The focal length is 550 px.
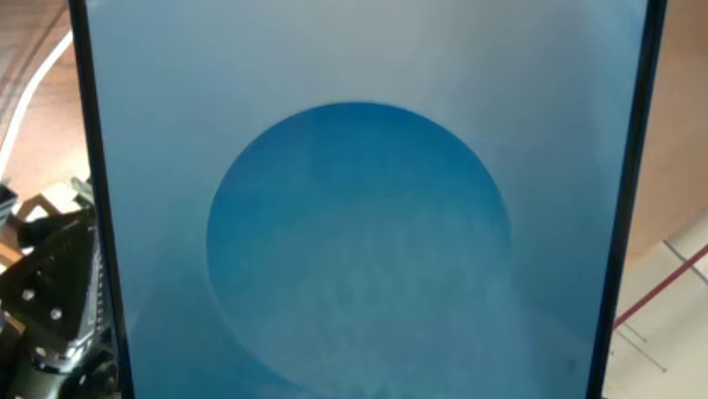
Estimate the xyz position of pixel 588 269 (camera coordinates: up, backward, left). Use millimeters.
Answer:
(-10, -79, -34)

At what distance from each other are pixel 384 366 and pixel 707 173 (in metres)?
0.929

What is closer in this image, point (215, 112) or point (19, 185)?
point (215, 112)

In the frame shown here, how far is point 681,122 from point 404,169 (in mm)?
898

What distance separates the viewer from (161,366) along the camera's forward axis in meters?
0.084

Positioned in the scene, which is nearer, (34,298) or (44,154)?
(34,298)

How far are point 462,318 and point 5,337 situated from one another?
47.0 cm

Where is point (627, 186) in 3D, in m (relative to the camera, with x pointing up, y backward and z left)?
(0.002, -0.077, -0.038)

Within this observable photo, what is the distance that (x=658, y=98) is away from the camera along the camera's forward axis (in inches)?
32.30

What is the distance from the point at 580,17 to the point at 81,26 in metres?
0.065

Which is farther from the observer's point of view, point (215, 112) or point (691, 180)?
point (691, 180)

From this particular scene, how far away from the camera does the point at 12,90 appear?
51.5 cm

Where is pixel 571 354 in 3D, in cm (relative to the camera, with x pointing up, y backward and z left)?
(-2.4, -8.2, -3.3)

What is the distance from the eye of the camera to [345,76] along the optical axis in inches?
2.91

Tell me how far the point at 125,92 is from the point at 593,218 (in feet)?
0.219

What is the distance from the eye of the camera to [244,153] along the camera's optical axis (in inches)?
3.00

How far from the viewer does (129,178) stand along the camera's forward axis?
0.254ft

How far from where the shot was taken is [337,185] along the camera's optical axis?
7.7 centimetres

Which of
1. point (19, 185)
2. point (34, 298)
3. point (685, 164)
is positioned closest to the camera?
point (34, 298)

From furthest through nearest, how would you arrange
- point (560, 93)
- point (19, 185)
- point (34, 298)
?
point (19, 185) > point (34, 298) > point (560, 93)

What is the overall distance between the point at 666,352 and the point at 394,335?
3.460 metres

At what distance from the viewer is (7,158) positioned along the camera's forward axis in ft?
1.956

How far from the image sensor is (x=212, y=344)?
0.083 m
